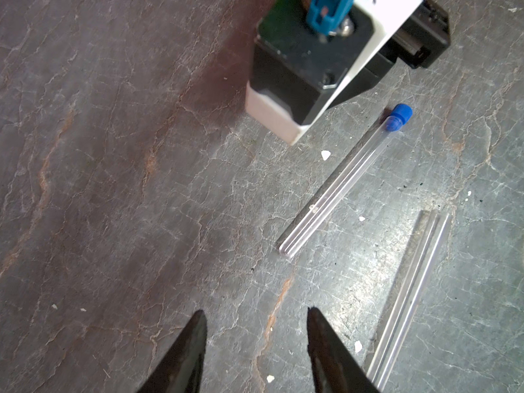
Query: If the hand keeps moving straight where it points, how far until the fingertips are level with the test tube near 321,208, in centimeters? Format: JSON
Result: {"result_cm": 11.4}
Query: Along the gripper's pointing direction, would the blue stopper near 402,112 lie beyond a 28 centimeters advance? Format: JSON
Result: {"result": false}
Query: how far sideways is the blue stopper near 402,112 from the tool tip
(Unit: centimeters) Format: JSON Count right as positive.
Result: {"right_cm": 12.6}
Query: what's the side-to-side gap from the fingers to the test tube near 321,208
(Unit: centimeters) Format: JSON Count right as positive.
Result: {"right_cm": 5.9}
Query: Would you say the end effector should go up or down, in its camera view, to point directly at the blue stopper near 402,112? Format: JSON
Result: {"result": "up"}
